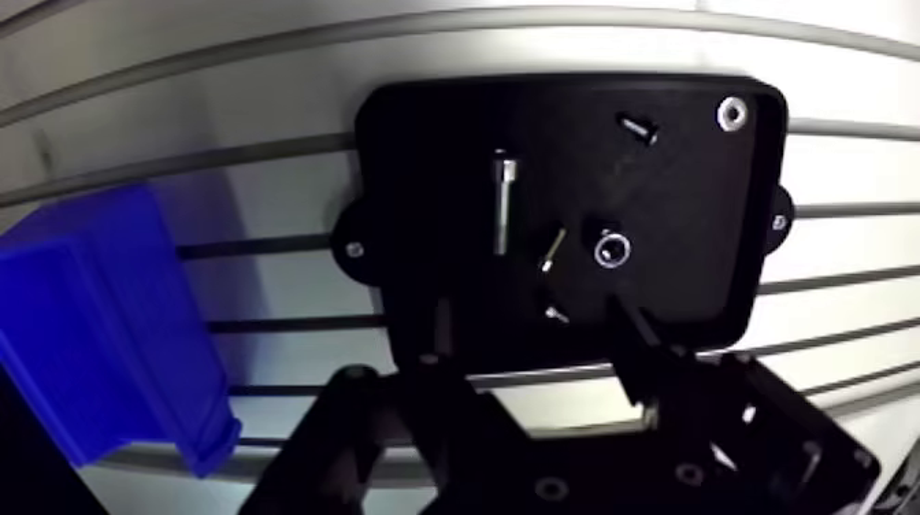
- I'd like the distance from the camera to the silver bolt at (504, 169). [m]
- It's 0.227 m away.
